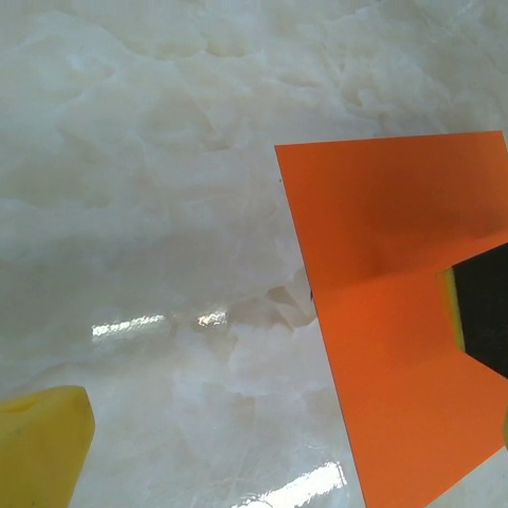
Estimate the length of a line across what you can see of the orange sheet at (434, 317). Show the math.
Physical size ≈ 18.9 cm
Endpoints: (389, 139), (472, 467)
Size in the image = √((472 − 389)² + (467 − 139)²) = 338 px
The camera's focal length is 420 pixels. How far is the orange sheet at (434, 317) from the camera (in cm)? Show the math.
Distance = focal length × physical size / size in the image = 420 × 18.9 / 338 = 23.5 cm
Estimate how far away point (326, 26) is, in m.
0.221
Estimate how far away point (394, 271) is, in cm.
22.1
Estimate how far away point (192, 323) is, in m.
0.163
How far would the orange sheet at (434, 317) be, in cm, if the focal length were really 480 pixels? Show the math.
Distance = focal length × physical size / size in the image = 480 × 18.9 / 338 = 26.8 cm
